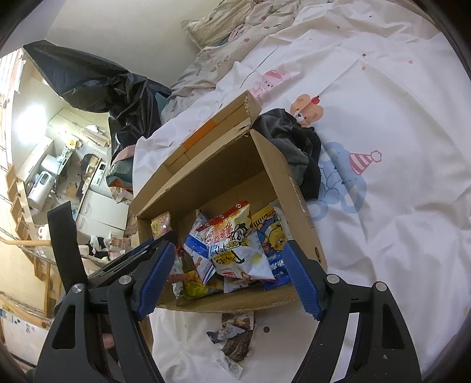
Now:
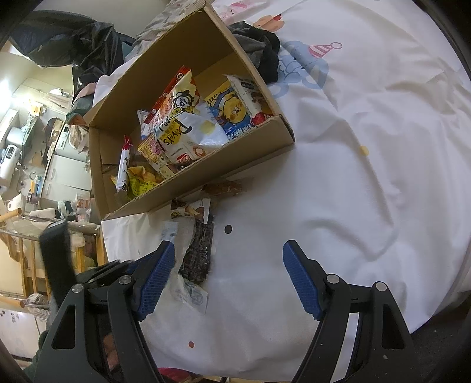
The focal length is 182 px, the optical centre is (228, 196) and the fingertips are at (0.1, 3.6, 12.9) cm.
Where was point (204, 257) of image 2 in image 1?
[245, 346]
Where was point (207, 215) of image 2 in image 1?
[252, 324]
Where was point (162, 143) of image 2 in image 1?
[215, 262]
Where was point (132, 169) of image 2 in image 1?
[187, 275]
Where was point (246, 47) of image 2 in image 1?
[290, 158]
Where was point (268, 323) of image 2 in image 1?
out of view
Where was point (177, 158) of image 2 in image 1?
[224, 273]
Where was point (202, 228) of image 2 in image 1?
[247, 331]
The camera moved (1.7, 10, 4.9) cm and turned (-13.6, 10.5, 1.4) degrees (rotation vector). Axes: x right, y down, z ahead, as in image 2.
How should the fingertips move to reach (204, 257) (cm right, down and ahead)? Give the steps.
Match in image 1: (245, 346)
Lens distortion: too large to triangulate
Depth ≈ 20.7 cm
Right of the camera ≈ -2.8 cm
Down from the camera ≈ 7.4 cm
Offset = (right, down, depth) − fingertips = (-2.8, 7.4, 20.7) − (0.1, 3.6, 12.9) = (-2.9, 3.8, 7.8) cm
Between the fingers? no
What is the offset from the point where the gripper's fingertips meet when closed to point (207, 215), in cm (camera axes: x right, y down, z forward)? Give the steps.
Match in image 1: (252, 324)
Lens distortion: too large to triangulate
Depth ≈ 20.2 cm
Right of the camera = (x − centre x) × depth / focal length = (207 − 228) × 20.2 / 182 = -2.3 cm
Down from the camera = (y − centre y) × depth / focal length = (215 − 196) × 20.2 / 182 = 2.1 cm
Offset = (right, down, depth) − fingertips = (-2.3, 2.1, 20.2) − (0.1, 3.6, 12.9) = (-2.4, -1.5, 7.3) cm
Between the fingers? no
